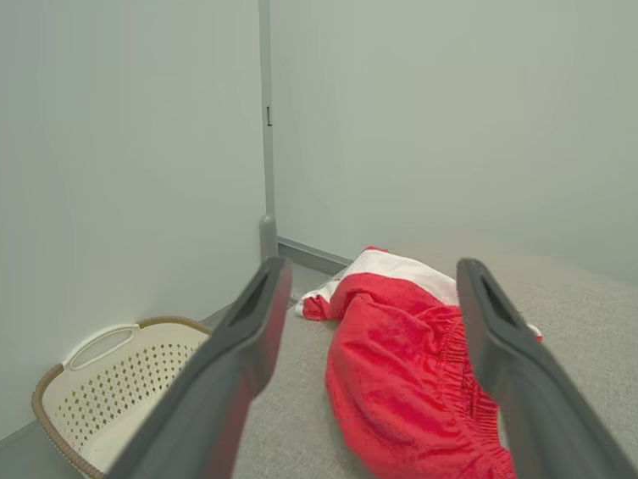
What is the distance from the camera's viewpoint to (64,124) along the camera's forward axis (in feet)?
1.748

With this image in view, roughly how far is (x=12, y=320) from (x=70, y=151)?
229 millimetres

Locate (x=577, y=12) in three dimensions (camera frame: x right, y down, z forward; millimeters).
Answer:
(431, -382, 651)

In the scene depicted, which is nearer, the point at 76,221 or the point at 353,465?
the point at 353,465

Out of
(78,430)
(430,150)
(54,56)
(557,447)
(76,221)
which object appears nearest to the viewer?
(557,447)

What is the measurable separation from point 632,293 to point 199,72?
0.670m

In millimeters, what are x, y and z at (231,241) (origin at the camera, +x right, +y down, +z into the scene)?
(-170, 3, 839)

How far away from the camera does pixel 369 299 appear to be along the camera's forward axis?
323 mm

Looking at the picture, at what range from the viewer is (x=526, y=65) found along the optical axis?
2.360ft

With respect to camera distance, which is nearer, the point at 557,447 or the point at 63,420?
the point at 557,447

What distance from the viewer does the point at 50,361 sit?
61.0 centimetres

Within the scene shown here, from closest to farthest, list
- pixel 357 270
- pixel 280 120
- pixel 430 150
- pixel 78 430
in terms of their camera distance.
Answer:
pixel 357 270
pixel 78 430
pixel 430 150
pixel 280 120

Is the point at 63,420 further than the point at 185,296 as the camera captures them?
No

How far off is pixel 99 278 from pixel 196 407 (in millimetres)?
645

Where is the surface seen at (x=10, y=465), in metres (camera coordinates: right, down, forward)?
(-0.452, 0.332, 0.623)

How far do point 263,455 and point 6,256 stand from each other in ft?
1.446

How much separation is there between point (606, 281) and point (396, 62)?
59.4 cm

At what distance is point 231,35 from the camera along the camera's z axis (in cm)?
68.4

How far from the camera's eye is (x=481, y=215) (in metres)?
0.857

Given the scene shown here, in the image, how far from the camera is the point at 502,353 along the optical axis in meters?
0.075

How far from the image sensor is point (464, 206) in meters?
0.871

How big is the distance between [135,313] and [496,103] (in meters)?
0.747

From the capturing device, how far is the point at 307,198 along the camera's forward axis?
109.8cm
